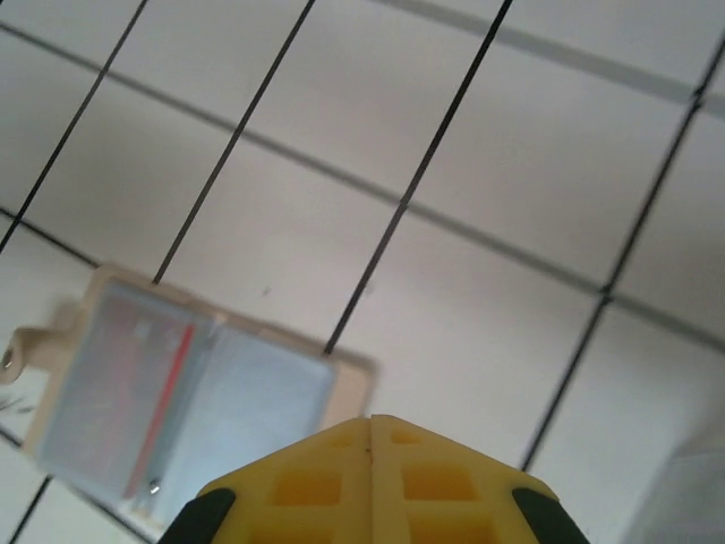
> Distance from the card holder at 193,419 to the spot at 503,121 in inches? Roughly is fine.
8
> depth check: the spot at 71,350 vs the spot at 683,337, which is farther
spot at 71,350
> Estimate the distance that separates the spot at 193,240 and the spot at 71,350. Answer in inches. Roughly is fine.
3
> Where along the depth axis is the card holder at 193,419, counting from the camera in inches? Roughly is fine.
8
